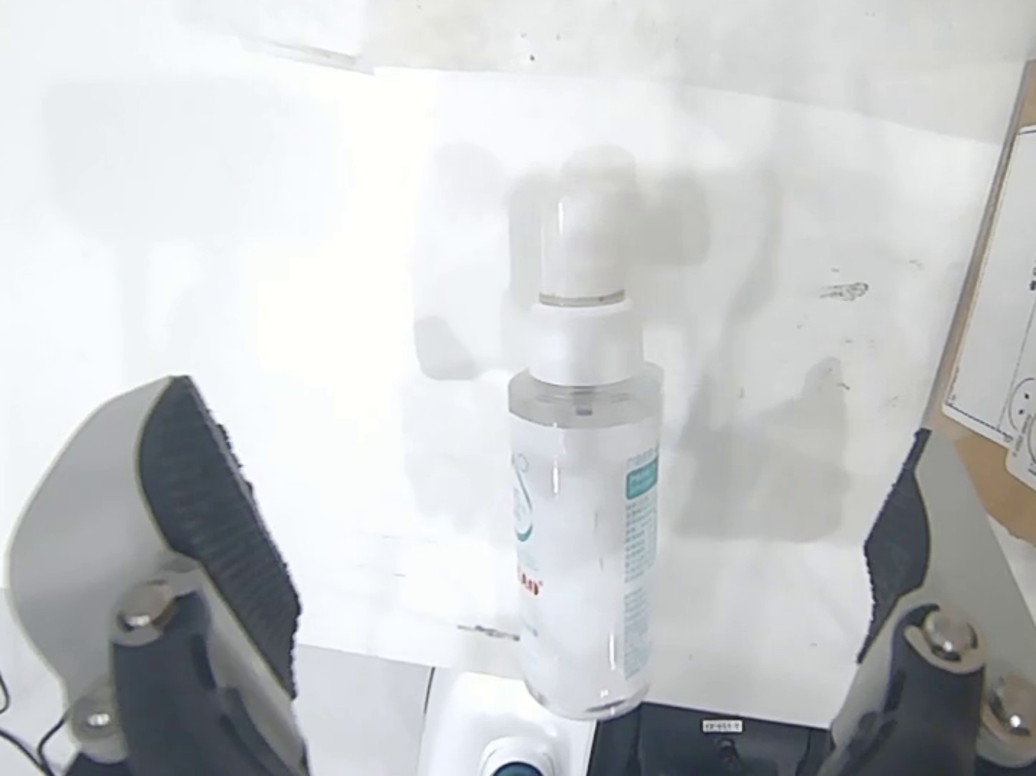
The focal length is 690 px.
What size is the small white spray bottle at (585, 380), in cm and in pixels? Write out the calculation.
Actual size ≈ 15.1 cm
Edges: (585, 170), (585, 717)
Apparent size = 717 − 170 = 547 px
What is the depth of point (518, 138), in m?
0.174
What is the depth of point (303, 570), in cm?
21.9
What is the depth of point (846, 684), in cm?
23.2
